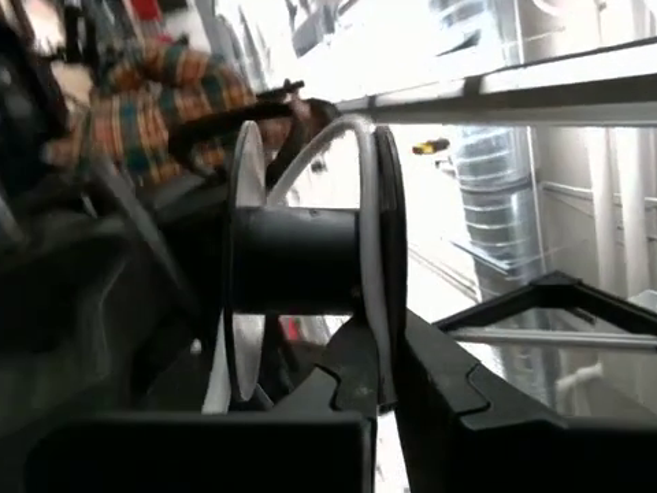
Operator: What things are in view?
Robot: In view are a black spool, black gripper fingers, a person in a plaid shirt, a shiny metal duct, white pipes and a small yellow and black object.
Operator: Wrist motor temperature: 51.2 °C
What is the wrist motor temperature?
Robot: The wrist motor temperature is 51.2 °C.
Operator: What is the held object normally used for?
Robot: It is normally used for winding and storing thread, wire, filament or similar material.
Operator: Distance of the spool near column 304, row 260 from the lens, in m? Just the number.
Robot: 0.11
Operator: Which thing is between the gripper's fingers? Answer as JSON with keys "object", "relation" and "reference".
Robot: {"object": "black spool", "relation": "between", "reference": "gripper fingers"}
